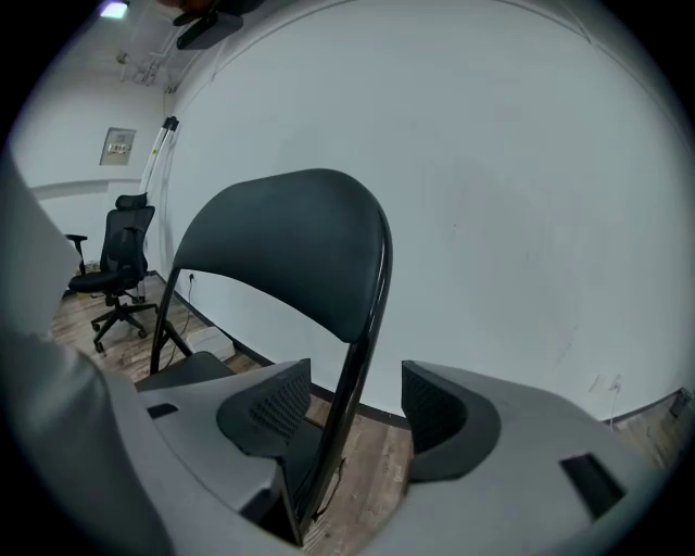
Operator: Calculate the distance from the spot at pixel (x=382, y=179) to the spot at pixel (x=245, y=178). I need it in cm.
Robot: Around 52.7 centimetres, point to point.
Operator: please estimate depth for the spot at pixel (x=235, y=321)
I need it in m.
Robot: 0.723 metres, roughly.
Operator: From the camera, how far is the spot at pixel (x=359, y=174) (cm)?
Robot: The camera is 38.8 centimetres from the spot at pixel (x=359, y=174).
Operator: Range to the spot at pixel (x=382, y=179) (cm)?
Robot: The spot at pixel (x=382, y=179) sits about 37.3 centimetres away.
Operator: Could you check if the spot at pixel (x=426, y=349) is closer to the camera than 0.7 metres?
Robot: yes
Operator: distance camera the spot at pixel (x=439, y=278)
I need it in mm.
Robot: Looks like 378 millimetres.
